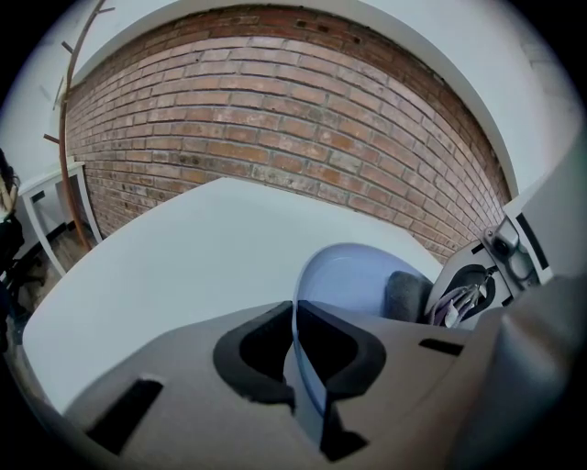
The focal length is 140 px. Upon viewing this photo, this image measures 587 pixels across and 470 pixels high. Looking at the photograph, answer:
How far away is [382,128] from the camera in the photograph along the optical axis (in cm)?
36.5

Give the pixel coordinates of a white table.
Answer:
(166, 276)

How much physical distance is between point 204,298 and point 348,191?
20.54 inches

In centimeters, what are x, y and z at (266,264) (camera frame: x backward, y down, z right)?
(-18.2, 4.3, -3.7)

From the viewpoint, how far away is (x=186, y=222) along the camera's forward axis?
0.198 meters

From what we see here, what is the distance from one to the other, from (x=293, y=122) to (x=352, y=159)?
0.233 metres

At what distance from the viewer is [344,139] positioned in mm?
396

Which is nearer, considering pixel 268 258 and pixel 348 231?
pixel 268 258

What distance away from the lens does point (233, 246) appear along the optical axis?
0.628 feet

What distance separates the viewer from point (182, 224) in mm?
191

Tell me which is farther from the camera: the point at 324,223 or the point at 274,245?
the point at 324,223

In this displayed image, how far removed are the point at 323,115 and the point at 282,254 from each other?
45.4 cm

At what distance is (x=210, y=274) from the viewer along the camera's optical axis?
141mm

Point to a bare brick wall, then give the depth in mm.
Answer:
(276, 120), 373 mm

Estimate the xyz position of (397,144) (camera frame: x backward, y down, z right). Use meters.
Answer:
(-0.386, -0.327, 0.380)

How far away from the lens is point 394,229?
0.509 metres

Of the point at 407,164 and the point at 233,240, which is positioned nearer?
the point at 233,240

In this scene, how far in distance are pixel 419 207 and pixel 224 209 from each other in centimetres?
76.1

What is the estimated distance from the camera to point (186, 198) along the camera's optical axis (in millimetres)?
261
